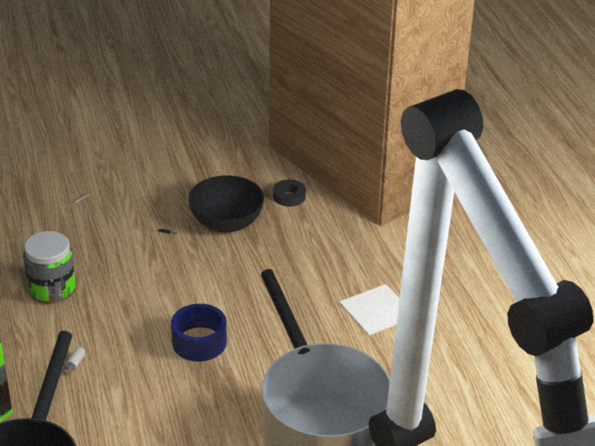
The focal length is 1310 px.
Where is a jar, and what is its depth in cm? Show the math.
Location: (49, 267)
Edges: (45, 231), (53, 303)
Span in pixels = sqrt((53 - 45)**2 + (303 - 231)**2) = 72 px
True span ~ 12.7 cm
Distance from the camera = focal length * true span / span in pixels = 1310 * 12.7 / 72 = 231.1 cm
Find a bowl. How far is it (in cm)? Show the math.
Location: (226, 203)
Edges: (190, 204), (262, 204)
Span in pixels = 262 - 190 = 72 px
True span ~ 13.9 cm
Distance from the camera = focal length * true span / span in pixels = 1310 * 13.9 / 72 = 252.9 cm
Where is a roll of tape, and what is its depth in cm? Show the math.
Location: (289, 198)
Edges: (273, 192), (305, 192)
Span in pixels = 305 - 273 = 32 px
True span ~ 6.2 cm
Distance from the camera = focal length * true span / span in pixels = 1310 * 6.2 / 32 = 253.8 cm
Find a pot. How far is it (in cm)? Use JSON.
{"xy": [319, 389], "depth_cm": 213.6}
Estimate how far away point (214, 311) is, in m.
2.238
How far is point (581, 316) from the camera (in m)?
1.497
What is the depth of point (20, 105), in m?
2.819
